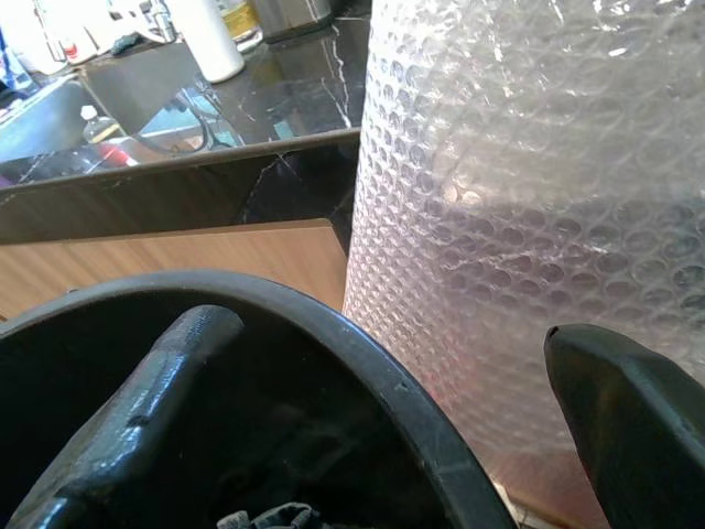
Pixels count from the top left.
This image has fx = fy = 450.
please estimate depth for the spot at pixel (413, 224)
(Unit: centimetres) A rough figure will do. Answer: 17 centimetres
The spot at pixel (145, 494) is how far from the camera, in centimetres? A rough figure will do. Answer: 6 centimetres
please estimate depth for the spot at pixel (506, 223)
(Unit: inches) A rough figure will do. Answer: 5 inches
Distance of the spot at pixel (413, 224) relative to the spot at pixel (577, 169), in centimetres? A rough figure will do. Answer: 6 centimetres
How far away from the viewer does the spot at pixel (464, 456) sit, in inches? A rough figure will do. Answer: 3 inches
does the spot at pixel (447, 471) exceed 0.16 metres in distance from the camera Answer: no
